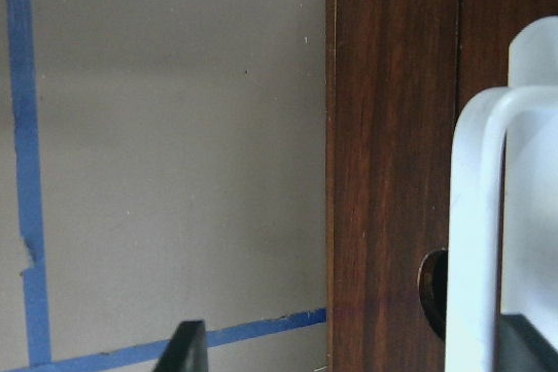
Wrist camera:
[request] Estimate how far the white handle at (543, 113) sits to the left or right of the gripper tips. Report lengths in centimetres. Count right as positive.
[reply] 6.0
